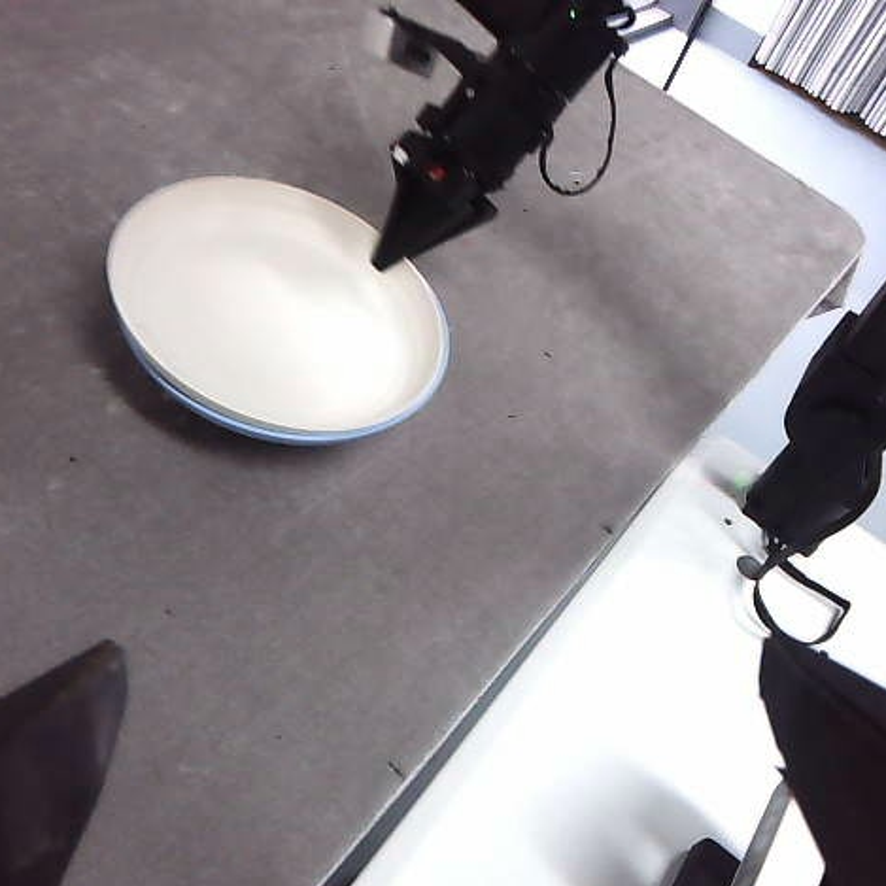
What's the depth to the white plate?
560 millimeters
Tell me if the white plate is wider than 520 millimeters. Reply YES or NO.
NO
